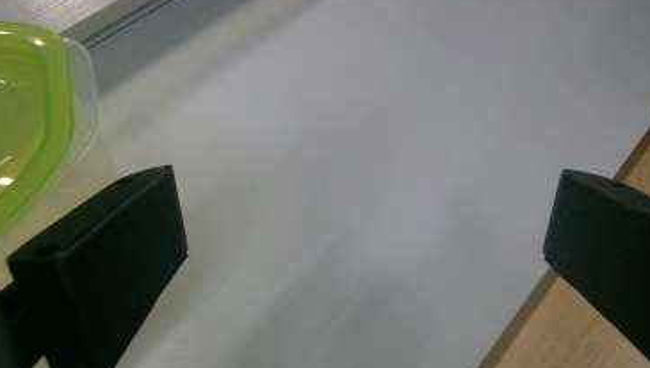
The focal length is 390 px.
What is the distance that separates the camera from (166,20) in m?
0.231

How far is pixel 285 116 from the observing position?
0.182 metres

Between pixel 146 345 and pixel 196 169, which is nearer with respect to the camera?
pixel 146 345

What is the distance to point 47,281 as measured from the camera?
0.062m

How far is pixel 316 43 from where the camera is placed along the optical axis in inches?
8.18

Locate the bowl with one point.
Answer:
(6, 130)

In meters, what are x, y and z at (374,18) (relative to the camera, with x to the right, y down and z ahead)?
(0.028, -0.091, 0.214)

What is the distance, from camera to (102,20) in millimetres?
218

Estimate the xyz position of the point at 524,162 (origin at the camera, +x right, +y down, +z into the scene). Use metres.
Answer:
(0.082, -0.009, 0.156)

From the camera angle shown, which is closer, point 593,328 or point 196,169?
point 593,328

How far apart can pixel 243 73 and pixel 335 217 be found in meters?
0.097

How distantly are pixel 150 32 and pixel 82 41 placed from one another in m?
0.035

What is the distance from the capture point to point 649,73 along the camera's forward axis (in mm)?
174

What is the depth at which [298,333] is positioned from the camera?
129 millimetres

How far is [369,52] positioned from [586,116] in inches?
4.15

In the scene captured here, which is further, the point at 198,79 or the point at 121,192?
the point at 198,79

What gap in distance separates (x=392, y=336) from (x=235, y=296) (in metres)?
0.056

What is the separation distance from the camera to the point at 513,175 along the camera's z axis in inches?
6.03
